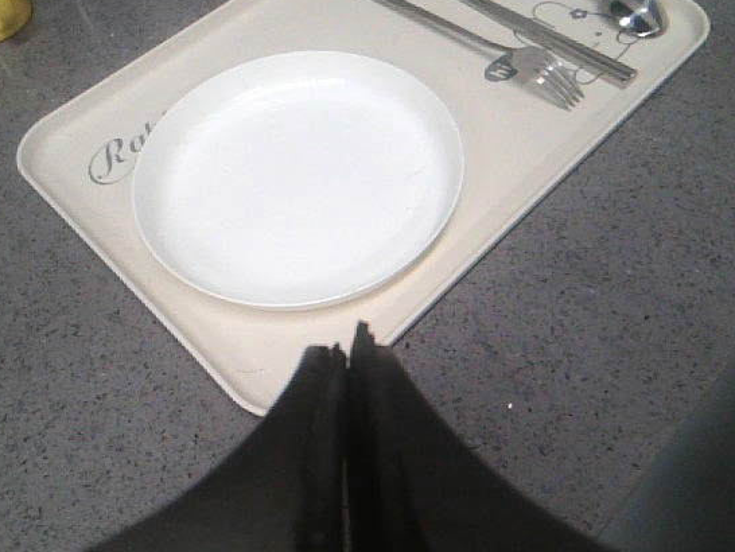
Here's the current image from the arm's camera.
what is distance of the point at column 403, row 529 to the camera
Use centimeters. Round it. Tell me briefly.
Answer:
Close to 7 cm.
Say the depth of the point at column 374, row 284. Use centimeters. Round it. Answer in a sentence.
Answer:
It's about 33 cm away.
The point at column 163, row 222 vs the point at column 510, row 549: is the first one nearer the camera? (yes/no)
Answer:
no
